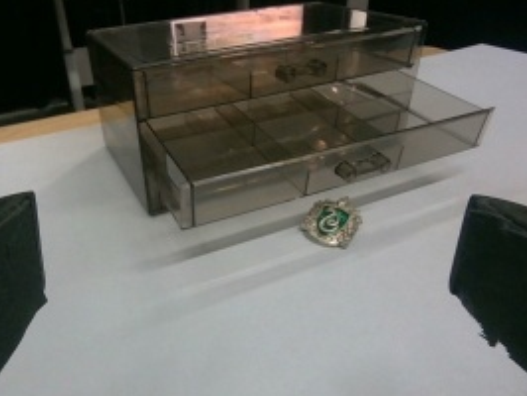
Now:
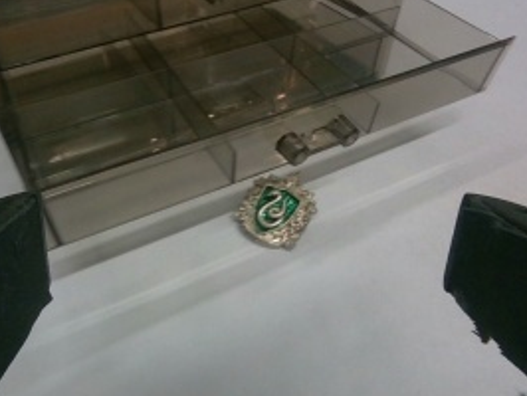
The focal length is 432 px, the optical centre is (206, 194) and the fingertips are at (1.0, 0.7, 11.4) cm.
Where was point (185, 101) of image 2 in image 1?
[265, 146]
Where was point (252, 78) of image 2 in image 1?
[310, 135]
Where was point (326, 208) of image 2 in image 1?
[368, 222]
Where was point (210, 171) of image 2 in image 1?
[287, 187]
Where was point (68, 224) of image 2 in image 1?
[199, 210]
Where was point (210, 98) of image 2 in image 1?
[281, 146]
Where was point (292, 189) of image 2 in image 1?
[343, 207]
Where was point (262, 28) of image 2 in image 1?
[311, 104]
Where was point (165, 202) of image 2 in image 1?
[257, 205]
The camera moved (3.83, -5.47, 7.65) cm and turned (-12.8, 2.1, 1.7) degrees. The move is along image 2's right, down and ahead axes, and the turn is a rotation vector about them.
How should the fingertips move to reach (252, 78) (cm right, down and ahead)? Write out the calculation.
Match in image 1: (310, 135)
Lens distortion: small
Without the rotation = (310, 135) rotated by (12.8, -2.1, -1.7) degrees = (296, 30)
Disparity in y = 30 − 78 = -48 px
Pixels from centre = 30 − 194 = -164 px
Depth = (focal length × move down − pixels from centre × move ahead) / disparity = (432 × (-5.47) − (-164) × 7.65) / (-48) = (-2363.04 − (-1254.6)) / (-48) = -1108.44 / (-48) = 23.1 cm
Right of the camera = (x − centre x) × depth / focal length = (252 − 206) × 23.1 / 432 = 2.5 cm
Down from the camera = (y − centre y) × depth / focal length = (78 − 194) × 23.1 / 432 = -6.2 cm
Offset = (right, down, depth) − fingertips = (2.5, -6.2, 23.1) − (1.0, 0.7, 11.4) = (1.5, -6.9, 11.7) cm
Is that point where the fingertips would close? no
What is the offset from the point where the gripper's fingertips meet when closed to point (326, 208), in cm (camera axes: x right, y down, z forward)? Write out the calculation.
Match in image 1: (368, 222)
Lens distortion: small
Without the rotation = (368, 222) rotated by (12.8, -2.1, -1.7) degrees = (351, 121)
Disparity in y = 121 − 208 = -87 px
Pixels from centre = 121 − 194 = -73 px
Depth = (focal length × move down − pixels from centre × move ahead) / disparity = (432 × (-5.47) − (-73) × 7.65) / (-87) = (-2363.04 − (-558.45)) / (-87) = -1804.59 / (-87) = 20.7 cm
Right of the camera = (x − centre x) × depth / focal length = (326 − 206) × 20.7 / 432 = 5.8 cm
Down from the camera = (y − centre y) × depth / focal length = (208 − 194) × 20.7 / 432 = 0.7 cm
Offset = (right, down, depth) − fingertips = (5.8, 0.7, 20.7) − (1.0, 0.7, 11.4) = (4.8, 0.0, 9.3) cm
Is that point where the fingertips would close? no
